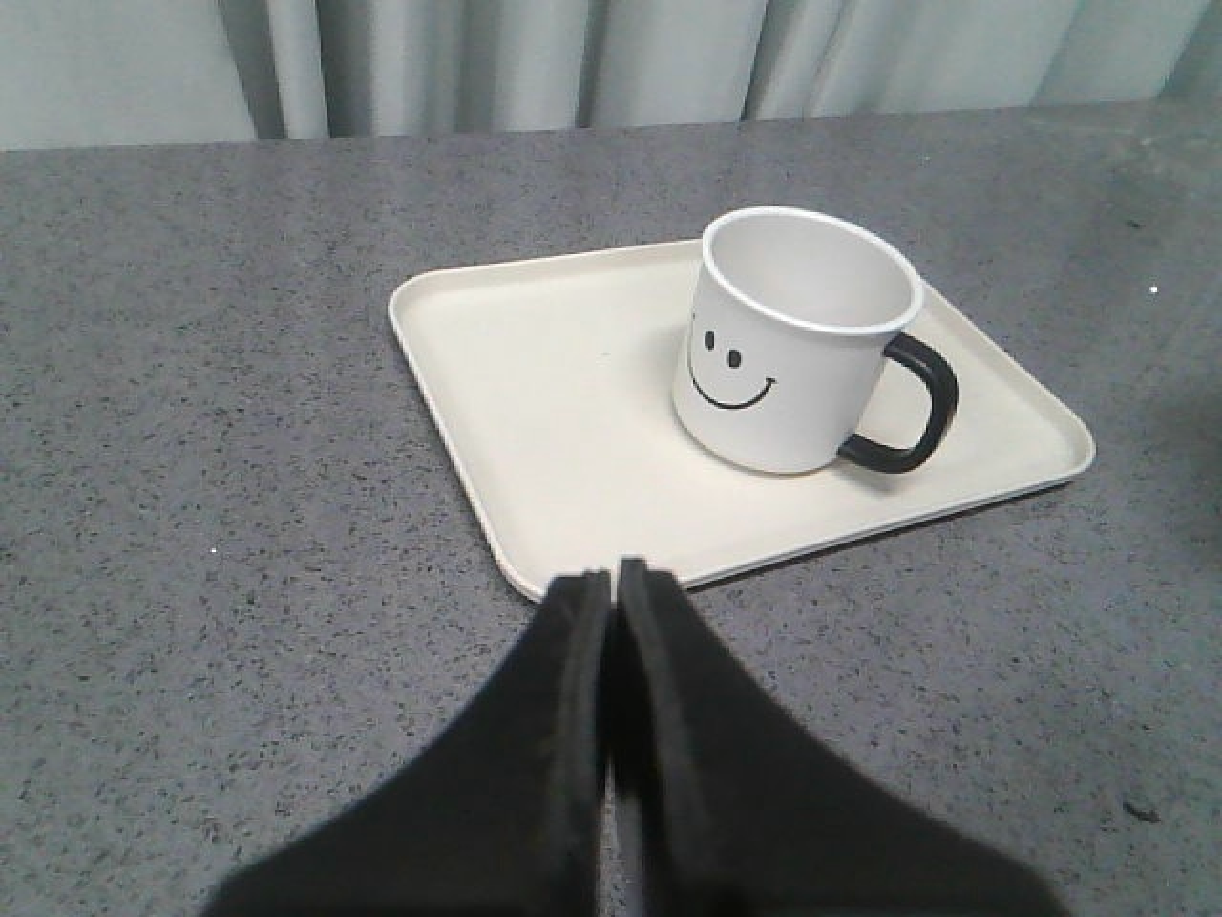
### Looking at the picture, what's the actual width of the mug seen at 804,300, in centimetres? Return JSON.
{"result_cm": 10.6}

### Please tell me the depth of the mug seen at 804,300 as seen from the camera. Measure in centimetres. Return JSON.
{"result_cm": 43.2}

